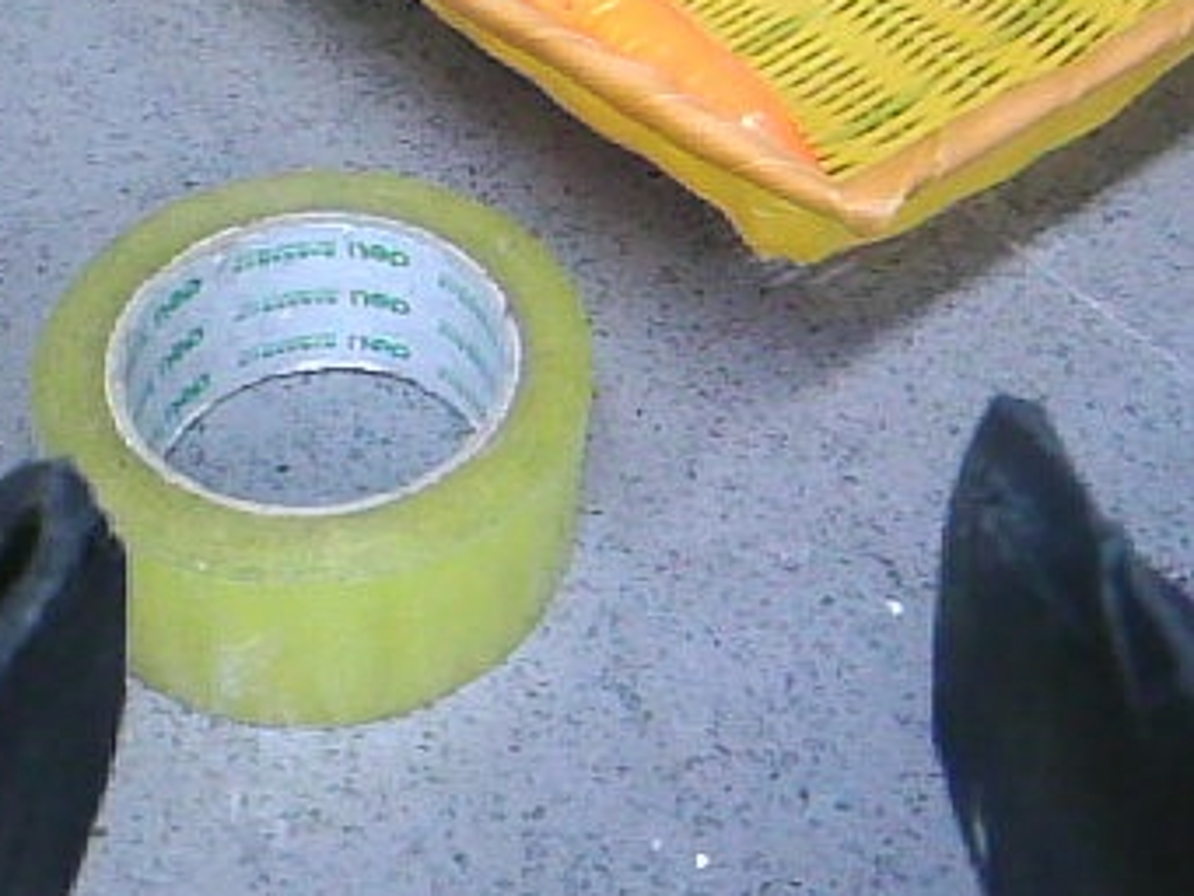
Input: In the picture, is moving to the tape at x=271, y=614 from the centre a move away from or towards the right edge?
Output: Away from
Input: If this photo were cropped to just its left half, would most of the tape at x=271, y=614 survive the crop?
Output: Yes
